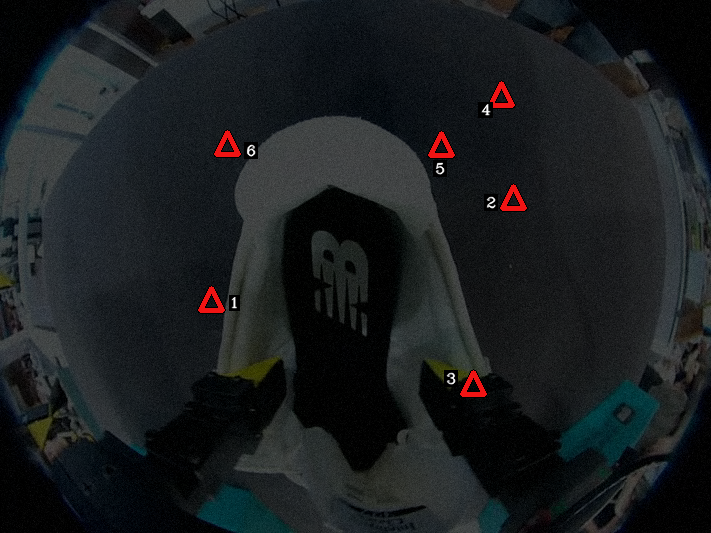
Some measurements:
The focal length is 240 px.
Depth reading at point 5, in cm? ~15.3 cm.
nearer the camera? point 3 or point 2 Point 3.
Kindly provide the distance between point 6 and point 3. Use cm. ~22.6 cm.
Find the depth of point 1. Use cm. ~17.4 cm.
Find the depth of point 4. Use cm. ~14.2 cm.
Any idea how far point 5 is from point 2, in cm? ~7.6 cm.
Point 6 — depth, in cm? ~15.5 cm.
